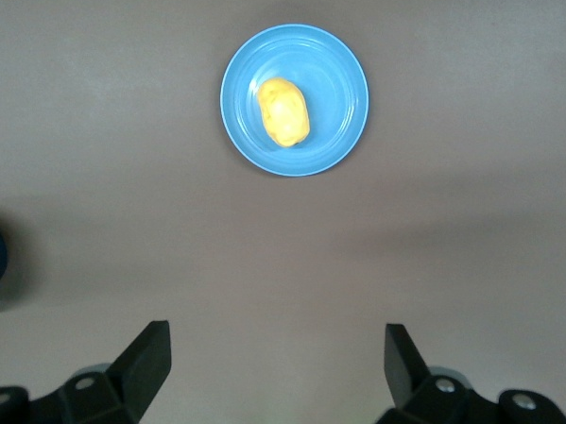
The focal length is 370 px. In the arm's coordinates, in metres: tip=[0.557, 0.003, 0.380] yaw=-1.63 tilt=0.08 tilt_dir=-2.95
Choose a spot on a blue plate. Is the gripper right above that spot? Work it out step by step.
Blue plate: pixel (299, 53)
Going straight down, the gripper lands at: (289, 189)
Gap right in the picture ≈ 0.015 m
Gap up in the picture ≈ 0.188 m
Picture right, in the arm's axes = (cos(yaw), sin(yaw)) = (cos(-1.63), sin(-1.63)) = (-0.059, -0.998)
Picture up, in the arm's axes = (-sin(yaw), cos(yaw)) = (0.998, -0.059)
Move = gap right * picture right + gap up * picture up = 0.015 * (-0.059, -0.998) + 0.188 * (0.998, -0.059) = (0.187, -0.026) m
New position = tip + move = (0.557, 0.003) + (0.187, -0.026) = (0.744, -0.023) m
Length of the move = sqrt(0.187^2 + (-0.026)^2) = 0.189 m
Lined up (within 0.02 m)? 0.189 >= 0.02, so no
